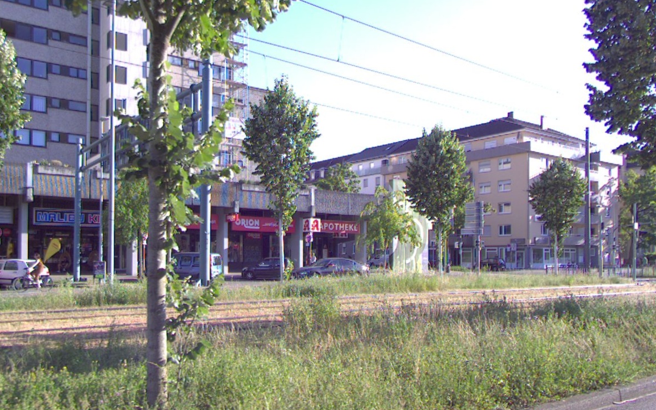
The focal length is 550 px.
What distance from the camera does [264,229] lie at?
49.9 metres

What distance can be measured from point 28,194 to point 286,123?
789 inches

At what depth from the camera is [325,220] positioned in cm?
4772

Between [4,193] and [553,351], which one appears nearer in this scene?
[553,351]

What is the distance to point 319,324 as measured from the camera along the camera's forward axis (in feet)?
29.0

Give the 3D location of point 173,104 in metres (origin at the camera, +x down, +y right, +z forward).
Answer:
(-0.84, -1.35, 4.68)

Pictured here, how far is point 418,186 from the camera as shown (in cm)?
2670

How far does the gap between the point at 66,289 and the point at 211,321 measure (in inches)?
209

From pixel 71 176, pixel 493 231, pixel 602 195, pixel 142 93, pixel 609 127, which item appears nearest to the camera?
pixel 142 93

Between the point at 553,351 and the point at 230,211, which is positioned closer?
the point at 553,351

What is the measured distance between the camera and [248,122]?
775 inches

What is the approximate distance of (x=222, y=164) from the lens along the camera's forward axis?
15.0ft

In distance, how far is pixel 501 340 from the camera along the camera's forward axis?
6993 mm

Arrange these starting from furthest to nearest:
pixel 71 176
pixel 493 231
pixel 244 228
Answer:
1. pixel 493 231
2. pixel 244 228
3. pixel 71 176

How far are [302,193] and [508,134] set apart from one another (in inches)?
1610

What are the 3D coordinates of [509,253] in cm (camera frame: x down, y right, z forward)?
(610, 2301, 7377)

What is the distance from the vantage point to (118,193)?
28927mm

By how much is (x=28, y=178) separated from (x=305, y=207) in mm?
21227

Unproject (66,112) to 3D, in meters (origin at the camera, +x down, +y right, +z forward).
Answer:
(-7.59, -22.17, 44.51)

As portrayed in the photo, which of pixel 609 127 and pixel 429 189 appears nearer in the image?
pixel 609 127

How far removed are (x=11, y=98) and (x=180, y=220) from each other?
11090 millimetres

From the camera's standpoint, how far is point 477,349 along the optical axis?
22.5 ft

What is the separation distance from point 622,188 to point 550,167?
59155 millimetres
